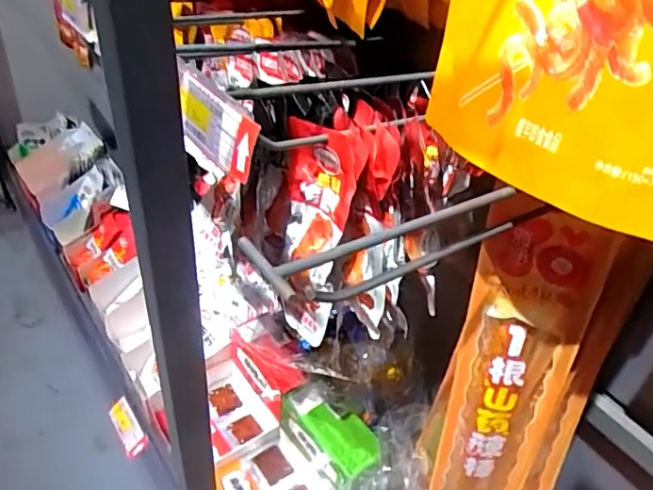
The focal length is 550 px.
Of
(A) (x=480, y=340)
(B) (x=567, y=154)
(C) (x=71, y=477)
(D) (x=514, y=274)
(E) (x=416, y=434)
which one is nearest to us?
(B) (x=567, y=154)

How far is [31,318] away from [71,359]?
265mm

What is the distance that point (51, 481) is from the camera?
3.063 feet

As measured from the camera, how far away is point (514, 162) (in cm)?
31.9

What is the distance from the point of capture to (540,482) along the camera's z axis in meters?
0.597

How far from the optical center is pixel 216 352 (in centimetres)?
89.8

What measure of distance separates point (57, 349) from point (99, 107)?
32.88 inches

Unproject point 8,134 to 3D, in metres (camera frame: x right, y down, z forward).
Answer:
(-0.870, -0.302, 1.504)

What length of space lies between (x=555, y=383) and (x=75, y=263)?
0.986 m

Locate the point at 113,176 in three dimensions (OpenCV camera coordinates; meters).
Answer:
(-0.480, -0.154, 1.240)

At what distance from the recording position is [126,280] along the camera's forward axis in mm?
1062

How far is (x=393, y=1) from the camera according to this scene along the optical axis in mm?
503

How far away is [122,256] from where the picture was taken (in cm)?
107.2

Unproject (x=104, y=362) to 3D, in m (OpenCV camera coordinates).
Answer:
(-0.422, 0.223, 1.045)

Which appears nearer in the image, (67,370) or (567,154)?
(567,154)

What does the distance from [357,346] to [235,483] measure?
276mm

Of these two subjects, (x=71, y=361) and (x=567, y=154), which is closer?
(x=567, y=154)

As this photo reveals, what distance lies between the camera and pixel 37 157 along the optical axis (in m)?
1.394

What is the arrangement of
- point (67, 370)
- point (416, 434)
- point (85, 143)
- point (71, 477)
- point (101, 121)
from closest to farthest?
point (416, 434) < point (71, 477) < point (67, 370) < point (85, 143) < point (101, 121)

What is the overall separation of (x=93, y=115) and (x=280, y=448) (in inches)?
51.32

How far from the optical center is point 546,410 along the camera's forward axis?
0.479 m

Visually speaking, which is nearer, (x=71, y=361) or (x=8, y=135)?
(x=71, y=361)

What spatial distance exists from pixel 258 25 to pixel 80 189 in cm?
76.3
